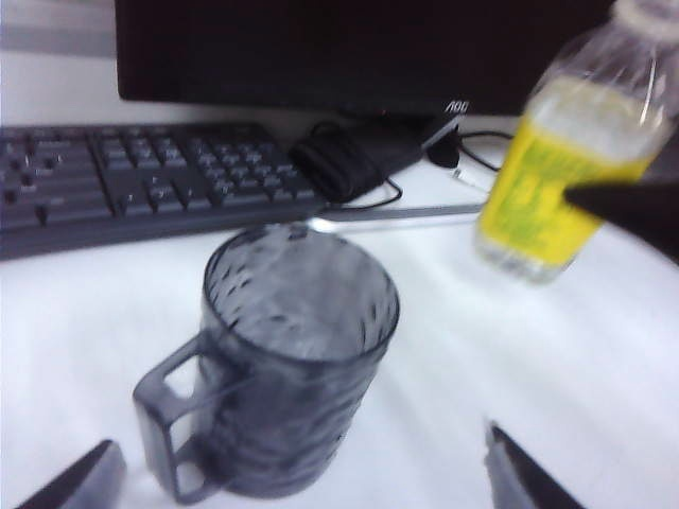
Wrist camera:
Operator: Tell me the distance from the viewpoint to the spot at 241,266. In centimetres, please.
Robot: 20.7 centimetres
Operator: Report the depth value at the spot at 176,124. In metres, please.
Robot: 0.400 metres
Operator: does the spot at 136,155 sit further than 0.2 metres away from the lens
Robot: yes
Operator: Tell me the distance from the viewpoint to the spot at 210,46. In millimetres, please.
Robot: 304 millimetres
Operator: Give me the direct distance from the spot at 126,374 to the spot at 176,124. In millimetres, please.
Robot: 233 millimetres
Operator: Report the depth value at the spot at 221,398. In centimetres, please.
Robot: 17.8 centimetres
